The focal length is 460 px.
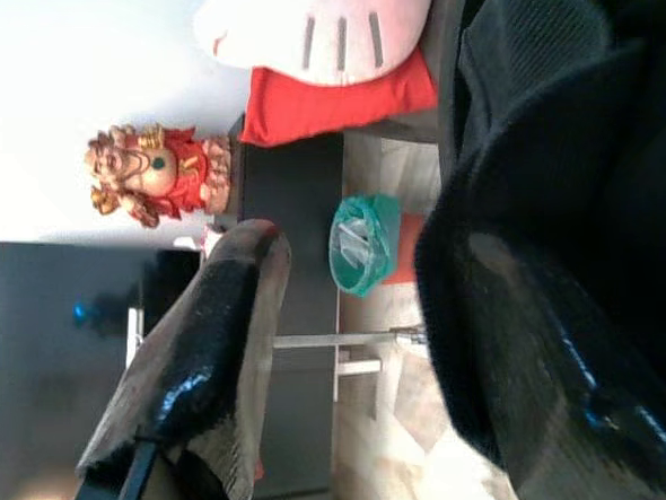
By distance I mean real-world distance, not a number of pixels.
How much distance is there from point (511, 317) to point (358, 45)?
1.710 feet

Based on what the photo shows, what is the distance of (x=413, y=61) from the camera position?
570mm

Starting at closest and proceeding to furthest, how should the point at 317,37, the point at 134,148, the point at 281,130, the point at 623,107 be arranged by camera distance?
1. the point at 623,107
2. the point at 317,37
3. the point at 281,130
4. the point at 134,148

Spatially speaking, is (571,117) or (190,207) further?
(190,207)

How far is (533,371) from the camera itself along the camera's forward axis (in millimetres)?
68

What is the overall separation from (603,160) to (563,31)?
0.027 meters

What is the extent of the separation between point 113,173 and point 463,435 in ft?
4.988

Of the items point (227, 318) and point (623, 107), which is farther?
point (623, 107)

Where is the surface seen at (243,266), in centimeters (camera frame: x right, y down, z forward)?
(-1.4, 0.3, 7.2)

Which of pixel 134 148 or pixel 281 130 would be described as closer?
pixel 281 130

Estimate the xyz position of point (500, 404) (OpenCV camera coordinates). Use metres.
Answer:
(0.029, 0.027, 0.081)

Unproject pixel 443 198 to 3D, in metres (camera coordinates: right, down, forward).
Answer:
(0.022, -0.010, 0.092)

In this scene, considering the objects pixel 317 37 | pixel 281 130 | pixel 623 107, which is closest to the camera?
pixel 623 107

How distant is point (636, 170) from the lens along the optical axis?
0.093m

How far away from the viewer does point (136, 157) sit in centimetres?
142.1

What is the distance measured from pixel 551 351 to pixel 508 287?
0.045 feet

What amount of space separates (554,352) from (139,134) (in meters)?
1.585

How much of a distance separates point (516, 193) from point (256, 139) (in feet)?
2.274

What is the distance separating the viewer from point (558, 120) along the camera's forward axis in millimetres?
82

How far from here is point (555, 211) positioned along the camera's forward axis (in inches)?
3.65

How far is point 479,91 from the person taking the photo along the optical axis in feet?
0.366

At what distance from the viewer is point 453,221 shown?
0.294 ft

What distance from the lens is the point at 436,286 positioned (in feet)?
0.307
